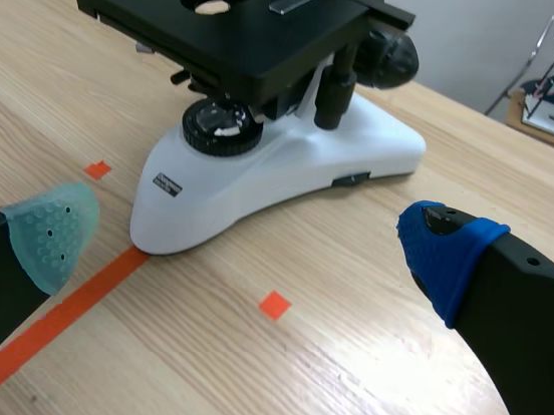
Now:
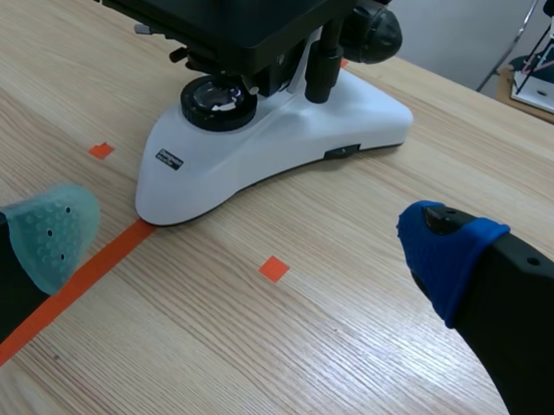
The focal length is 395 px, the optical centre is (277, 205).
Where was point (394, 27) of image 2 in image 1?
[411, 53]
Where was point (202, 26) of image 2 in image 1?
[205, 50]
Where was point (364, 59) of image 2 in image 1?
[378, 85]
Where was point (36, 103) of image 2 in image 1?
[34, 117]
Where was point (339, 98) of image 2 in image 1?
[350, 124]
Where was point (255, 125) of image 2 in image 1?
[260, 151]
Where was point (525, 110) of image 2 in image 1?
[536, 136]
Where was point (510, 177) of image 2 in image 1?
[527, 212]
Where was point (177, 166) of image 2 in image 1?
[175, 193]
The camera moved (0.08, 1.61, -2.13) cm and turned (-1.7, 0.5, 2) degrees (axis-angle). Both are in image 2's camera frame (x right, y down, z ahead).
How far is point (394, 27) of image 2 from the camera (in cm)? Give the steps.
In image 1: (411, 53)
Lens distortion: small
With the camera's turn undone = (411, 53) rotated by (1.7, -0.5, -2) degrees = (403, 35)
Shift in x = 403 - 394 = 9 px, too small to triangulate
Estimated depth ≈ 32.4 cm
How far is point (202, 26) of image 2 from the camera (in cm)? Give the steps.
In image 1: (205, 50)
Lens distortion: small
With the camera's turn undone = (205, 50) rotated by (1.7, -0.5, -2) degrees = (195, 39)
Shift in y = 39 - 26 = 13 px
Pixels from centre = 39 - 205 = -166 px
Depth = (focal length · move down - pixels from centre · move ahead) / shift = (395 · 1.61 - (-166) · (-2.13)) / 13 = (635.95 - 353.58) / 13 = 282.37 / 13 = 21.7 cm
